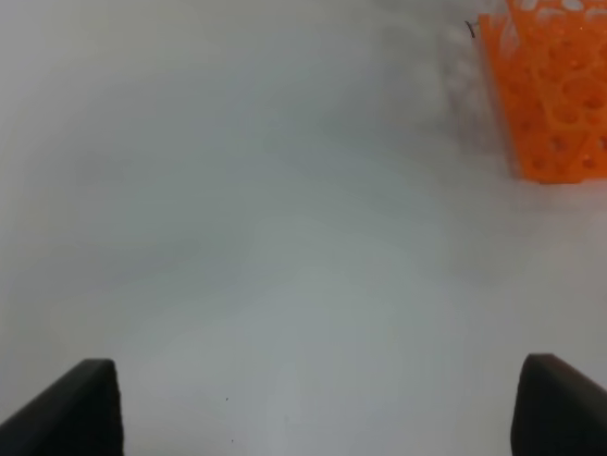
Is distance camera to pixel column 176, row 291 smaller than 200 millimeters?
Answer: No.
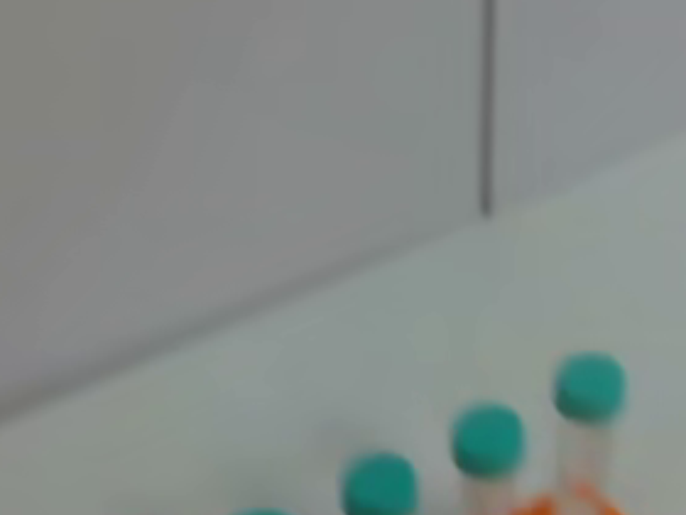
Is distance camera to pixel column 665, row 234 smaller than 1000 millimeters?
Answer: Yes.
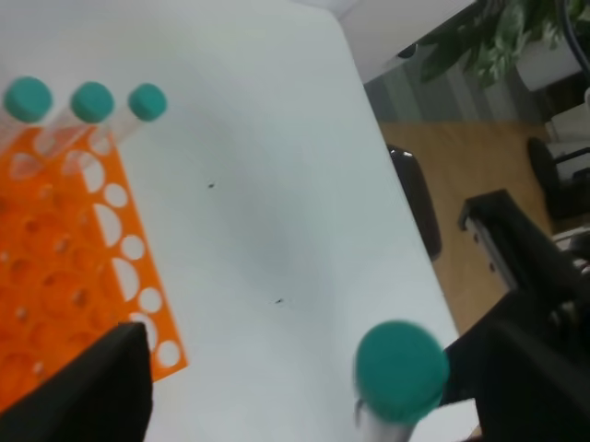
Is distance camera to pixel column 289, row 193 smaller than 340 millimeters?
Answer: No.
